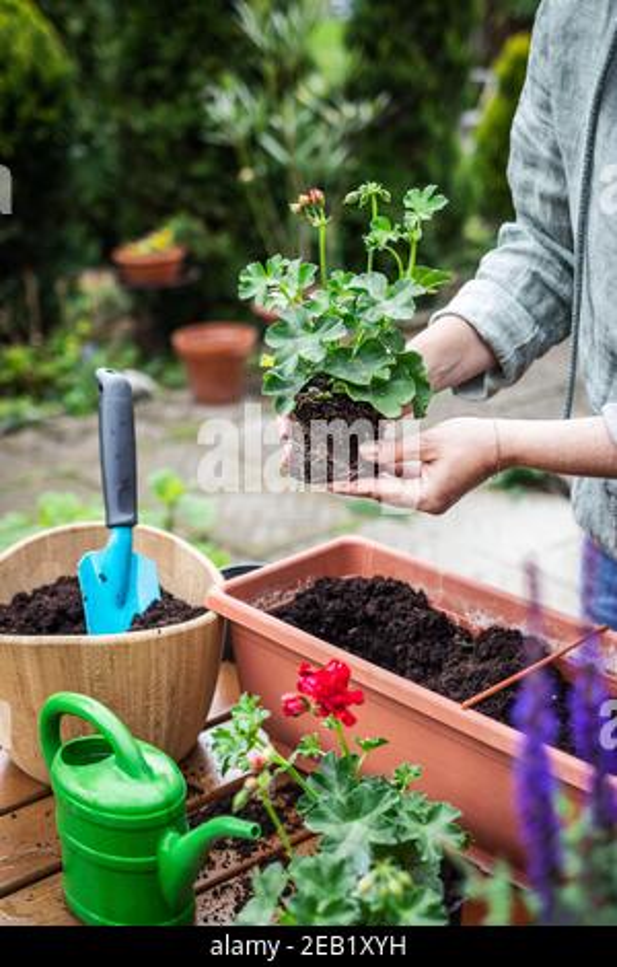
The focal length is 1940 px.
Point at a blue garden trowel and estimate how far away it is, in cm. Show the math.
Position in the image: (118, 560)
Opposite edges: (118, 373), (118, 632)
Size in the image = 632 - 373 = 259 px
Real size: about 22.8 cm
Depth = focal length * real size / size in the image = 1940 * 22.8 / 259 = 170.8 cm
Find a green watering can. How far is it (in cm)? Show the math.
Position in the image: (124, 821)
Opposite edges: (62, 692), (173, 924)
Size in the image = sqrt((173 - 62)^2 + (924 - 692)^2) = 257 px
Real size: about 19.1 cm
Depth = focal length * real size / size in the image = 1940 * 19.1 / 257 = 144.2 cm
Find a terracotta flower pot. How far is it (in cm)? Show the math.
Position in the image: (214, 359)
Opposite edges: (208, 324), (223, 402)
Size in the image = sqrt((223 - 208)^2 + (402 - 324)^2) = 79 px
Real size: about 19.4 cm
Depth = focal length * real size / size in the image = 1940 * 19.4 / 79 = 476.4 cm
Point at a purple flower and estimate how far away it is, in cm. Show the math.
Position in the image: (539, 772)
Opposite edges: (531, 566), (543, 920)
Size in the image = sqrt((543 - 531)^2 + (920 - 566)^2) = 354 px
Real size: about 21.1 cm
Depth = focal length * real size / size in the image = 1940 * 21.1 / 354 = 115.6 cm
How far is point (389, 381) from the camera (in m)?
1.66
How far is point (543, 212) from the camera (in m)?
1.85
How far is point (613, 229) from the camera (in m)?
1.69
